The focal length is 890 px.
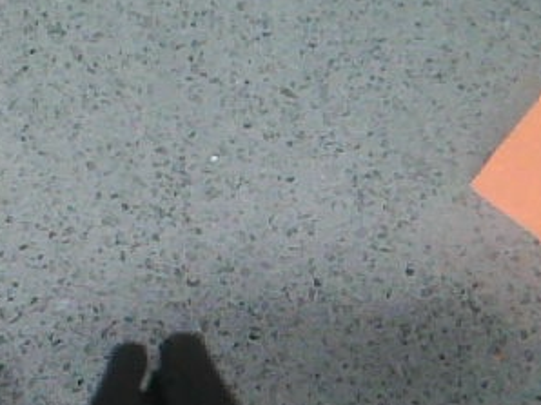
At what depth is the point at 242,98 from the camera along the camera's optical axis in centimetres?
31.5

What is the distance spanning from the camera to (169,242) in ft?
0.958

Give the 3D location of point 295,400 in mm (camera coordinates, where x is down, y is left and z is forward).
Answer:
(60, -7, 279)

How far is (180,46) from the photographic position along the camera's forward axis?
1.049ft

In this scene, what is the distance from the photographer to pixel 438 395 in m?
0.286

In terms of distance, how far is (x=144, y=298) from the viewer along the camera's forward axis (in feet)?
0.932

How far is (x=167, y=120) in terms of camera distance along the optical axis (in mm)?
308

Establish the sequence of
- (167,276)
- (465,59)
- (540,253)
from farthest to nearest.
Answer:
(465,59) > (540,253) > (167,276)

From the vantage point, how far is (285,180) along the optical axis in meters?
0.306

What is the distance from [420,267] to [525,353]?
0.131 feet

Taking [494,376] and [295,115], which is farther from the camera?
[295,115]

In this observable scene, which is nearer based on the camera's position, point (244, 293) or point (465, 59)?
point (244, 293)

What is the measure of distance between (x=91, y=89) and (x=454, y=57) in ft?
0.430

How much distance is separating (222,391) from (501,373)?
0.692 feet

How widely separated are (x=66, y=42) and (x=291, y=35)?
8.2cm

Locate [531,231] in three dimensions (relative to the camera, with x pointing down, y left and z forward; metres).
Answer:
(0.009, -0.085, 0.310)

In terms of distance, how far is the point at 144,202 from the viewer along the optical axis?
296mm

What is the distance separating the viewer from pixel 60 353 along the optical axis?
0.274m

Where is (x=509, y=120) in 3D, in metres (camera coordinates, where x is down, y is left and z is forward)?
(-0.029, -0.082, 0.325)

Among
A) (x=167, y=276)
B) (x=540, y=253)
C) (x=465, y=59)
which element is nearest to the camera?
(x=167, y=276)

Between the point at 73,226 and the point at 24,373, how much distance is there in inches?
1.96

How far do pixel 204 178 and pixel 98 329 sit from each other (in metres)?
0.062
